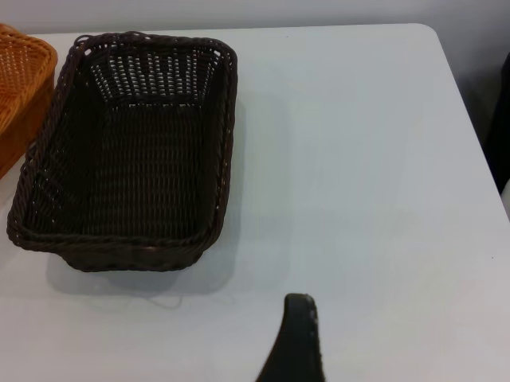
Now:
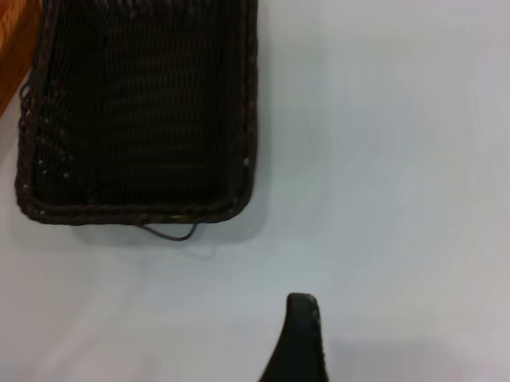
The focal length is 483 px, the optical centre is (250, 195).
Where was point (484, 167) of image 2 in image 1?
[426, 239]
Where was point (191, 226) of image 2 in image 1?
[162, 275]
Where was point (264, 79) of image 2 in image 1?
[240, 159]
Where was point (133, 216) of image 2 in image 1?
[111, 245]
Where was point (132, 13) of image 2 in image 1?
[131, 105]
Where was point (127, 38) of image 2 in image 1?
[124, 122]
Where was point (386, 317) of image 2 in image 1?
[338, 366]
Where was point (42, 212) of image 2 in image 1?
[27, 239]
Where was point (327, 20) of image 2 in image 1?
[294, 119]
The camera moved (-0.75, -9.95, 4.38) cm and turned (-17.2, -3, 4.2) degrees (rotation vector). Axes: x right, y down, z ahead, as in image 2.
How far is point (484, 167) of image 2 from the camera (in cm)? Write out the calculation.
Same point in image 1: (426, 239)
Lens distortion: small
Without the rotation = (426, 239) rotated by (17.2, 3, -4.2) degrees = (457, 77)
Shift in y = 77 - 167 = -90 px
Pixels from centre = 77 - 195 = -118 px
Depth = (focal length * move down - pixels from centre * move ahead) / shift = (483 * (-9.95) - (-118) * 4.38) / (-90) = (-4805.85 - (-516.84)) / (-90) = -4289.01 / (-90) = 47.7 cm
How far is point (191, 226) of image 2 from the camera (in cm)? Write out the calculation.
Same point in image 1: (162, 275)
Lens distortion: small
Without the rotation = (162, 275) rotated by (17.2, 3, -4.2) degrees = (189, 134)
Shift in y = 134 - 226 = -92 px
Pixels from centre = 134 - 195 = -61 px
Depth = (focal length * move down - pixels from centre * move ahead) / shift = (483 * (-9.95) - (-61) * 4.38) / (-92) = (-4805.85 - (-267.18)) / (-92) = -4538.67 / (-92) = 49.3 cm
